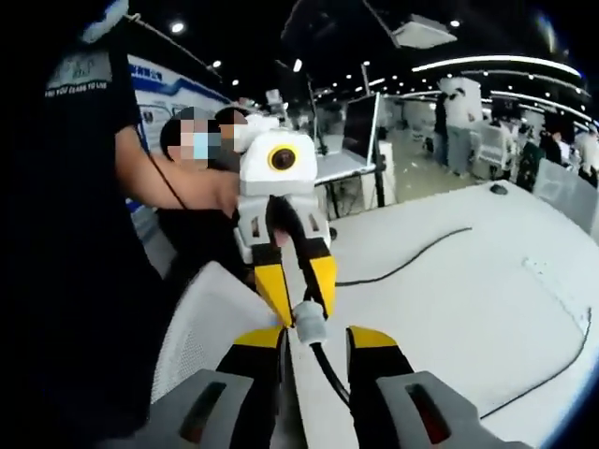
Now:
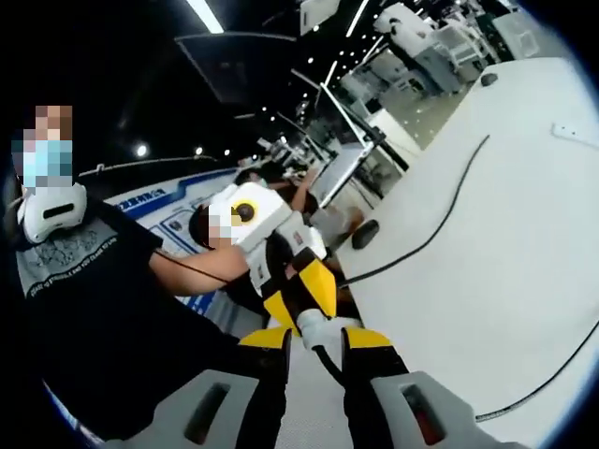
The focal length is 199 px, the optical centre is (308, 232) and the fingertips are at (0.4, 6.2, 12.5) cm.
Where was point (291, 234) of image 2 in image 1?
[306, 213]
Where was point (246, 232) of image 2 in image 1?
[265, 177]
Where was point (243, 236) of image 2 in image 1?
[257, 178]
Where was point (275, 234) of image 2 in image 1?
[284, 200]
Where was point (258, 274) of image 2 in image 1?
[251, 229]
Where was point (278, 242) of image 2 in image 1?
[286, 211]
